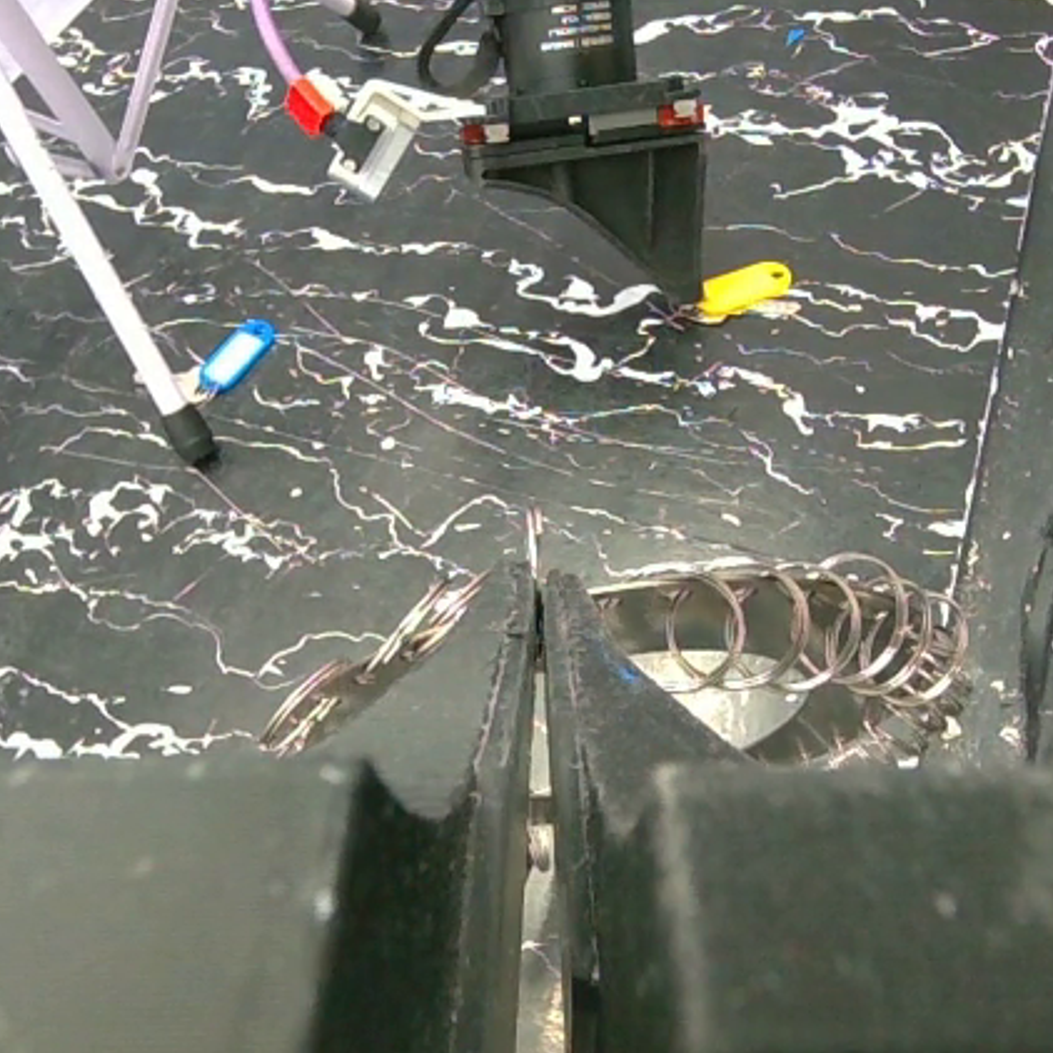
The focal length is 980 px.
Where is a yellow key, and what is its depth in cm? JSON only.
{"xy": [737, 290], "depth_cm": 47.4}
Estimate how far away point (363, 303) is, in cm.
52.3
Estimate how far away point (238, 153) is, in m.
0.618
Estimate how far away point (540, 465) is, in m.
0.444
